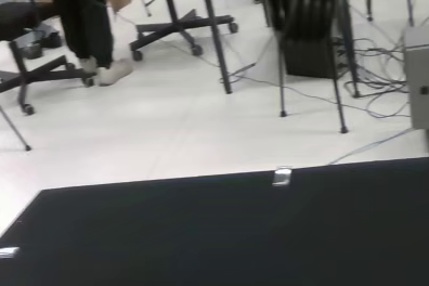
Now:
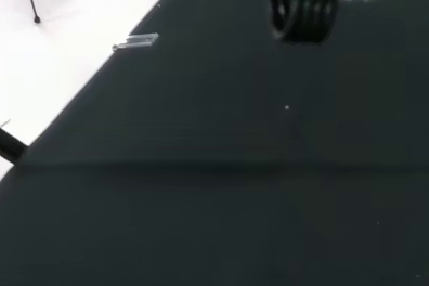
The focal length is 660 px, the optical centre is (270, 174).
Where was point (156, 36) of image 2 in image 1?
[18, 249]
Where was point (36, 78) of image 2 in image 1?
out of view
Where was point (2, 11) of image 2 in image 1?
out of view
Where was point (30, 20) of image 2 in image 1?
out of view
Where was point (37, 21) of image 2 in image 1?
out of view
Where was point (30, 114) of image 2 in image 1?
out of view
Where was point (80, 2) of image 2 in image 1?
out of view
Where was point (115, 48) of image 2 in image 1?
out of view
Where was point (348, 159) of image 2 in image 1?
out of view
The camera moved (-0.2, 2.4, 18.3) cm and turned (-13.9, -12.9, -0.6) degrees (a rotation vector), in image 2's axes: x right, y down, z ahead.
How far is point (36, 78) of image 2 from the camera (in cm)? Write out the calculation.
Same point in image 1: out of view, so can't triangulate
Depth by eye: about 246.7 cm
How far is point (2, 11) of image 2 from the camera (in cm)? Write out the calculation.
Same point in image 1: out of view, so can't triangulate
Depth by eye: about 310.9 cm
